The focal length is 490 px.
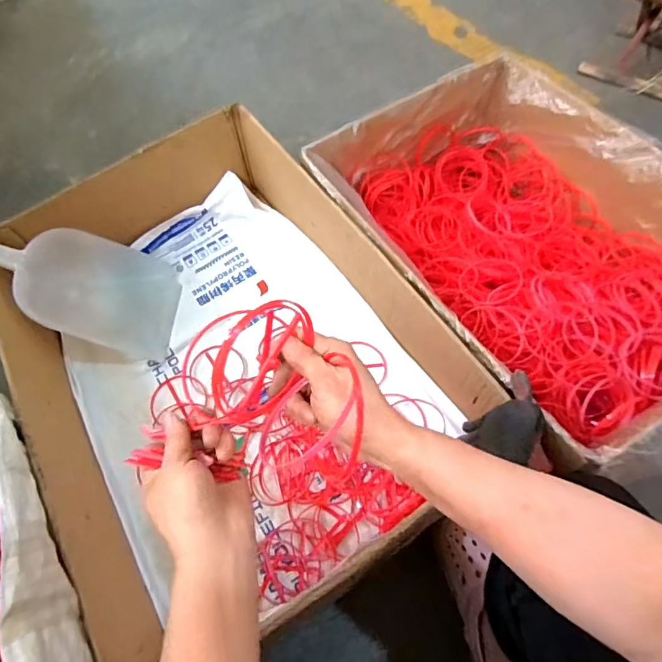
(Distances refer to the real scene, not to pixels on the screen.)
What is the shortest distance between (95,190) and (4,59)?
40.31 inches

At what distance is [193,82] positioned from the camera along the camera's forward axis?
136.6 centimetres

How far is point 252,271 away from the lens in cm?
83.8

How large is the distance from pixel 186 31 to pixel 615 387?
148.4 centimetres

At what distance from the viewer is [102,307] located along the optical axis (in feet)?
2.439

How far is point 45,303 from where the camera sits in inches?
26.80

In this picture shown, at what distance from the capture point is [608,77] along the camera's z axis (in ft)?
4.234

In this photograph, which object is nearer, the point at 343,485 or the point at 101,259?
the point at 343,485

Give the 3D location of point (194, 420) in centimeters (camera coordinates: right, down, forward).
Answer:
(-11.0, 7.1, 38.4)

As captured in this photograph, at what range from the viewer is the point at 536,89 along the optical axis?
83.4cm

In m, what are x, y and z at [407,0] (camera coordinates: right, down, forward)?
(0.226, -1.009, 1.489)

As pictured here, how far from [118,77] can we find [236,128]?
786 millimetres

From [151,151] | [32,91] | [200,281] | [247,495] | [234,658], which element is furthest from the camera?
[32,91]

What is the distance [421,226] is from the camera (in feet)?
2.816

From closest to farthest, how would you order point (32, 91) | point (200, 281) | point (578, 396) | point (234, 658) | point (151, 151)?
1. point (234, 658)
2. point (578, 396)
3. point (151, 151)
4. point (200, 281)
5. point (32, 91)

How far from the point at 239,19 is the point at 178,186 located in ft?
3.221

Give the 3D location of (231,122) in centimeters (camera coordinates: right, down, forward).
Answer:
(-16.8, -34.8, 79.3)

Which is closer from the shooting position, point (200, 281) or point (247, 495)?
point (247, 495)

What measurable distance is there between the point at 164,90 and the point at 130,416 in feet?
3.393

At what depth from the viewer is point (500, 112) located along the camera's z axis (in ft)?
3.010

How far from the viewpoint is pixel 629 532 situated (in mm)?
332

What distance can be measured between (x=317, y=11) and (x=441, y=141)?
88.0 centimetres

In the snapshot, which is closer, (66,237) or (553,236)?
(66,237)
